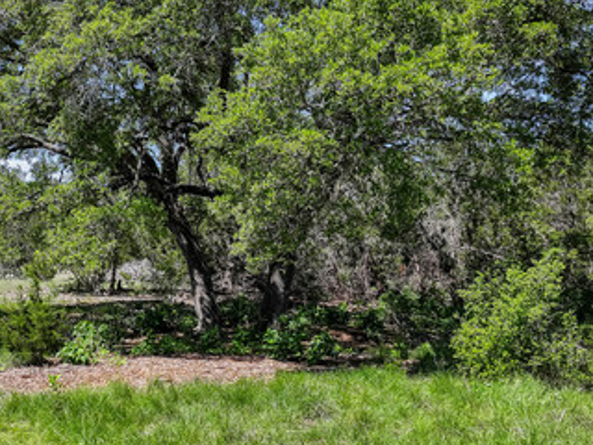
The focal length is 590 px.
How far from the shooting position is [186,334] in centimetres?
1507

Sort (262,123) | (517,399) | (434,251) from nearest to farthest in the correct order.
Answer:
1. (517,399)
2. (262,123)
3. (434,251)

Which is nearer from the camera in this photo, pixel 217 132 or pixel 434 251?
pixel 217 132

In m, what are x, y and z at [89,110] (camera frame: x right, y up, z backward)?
(-4.40, 2.39, -12.07)

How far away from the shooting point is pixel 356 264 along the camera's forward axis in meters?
18.8

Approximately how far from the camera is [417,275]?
18.9 m

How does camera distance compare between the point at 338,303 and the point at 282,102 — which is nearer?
the point at 282,102

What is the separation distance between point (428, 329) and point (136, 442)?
10.4 metres

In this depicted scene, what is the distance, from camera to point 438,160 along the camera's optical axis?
11184 millimetres

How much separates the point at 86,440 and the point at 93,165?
760cm

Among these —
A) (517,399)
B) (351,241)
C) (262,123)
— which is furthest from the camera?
(351,241)

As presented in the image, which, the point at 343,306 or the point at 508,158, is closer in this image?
the point at 508,158

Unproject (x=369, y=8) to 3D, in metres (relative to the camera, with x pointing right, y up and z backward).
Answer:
(1.16, 3.56, -10.26)

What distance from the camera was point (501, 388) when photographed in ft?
24.3

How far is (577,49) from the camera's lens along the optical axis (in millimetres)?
14097

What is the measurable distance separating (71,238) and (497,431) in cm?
874

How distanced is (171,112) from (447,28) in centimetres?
617

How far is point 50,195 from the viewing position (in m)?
11.7

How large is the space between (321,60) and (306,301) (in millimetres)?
11020

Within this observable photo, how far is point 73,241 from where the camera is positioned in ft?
37.1

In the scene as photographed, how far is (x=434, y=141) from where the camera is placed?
35.4 ft

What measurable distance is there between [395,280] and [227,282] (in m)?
6.12

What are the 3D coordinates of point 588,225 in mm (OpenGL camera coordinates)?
(8932, -135, -19897)
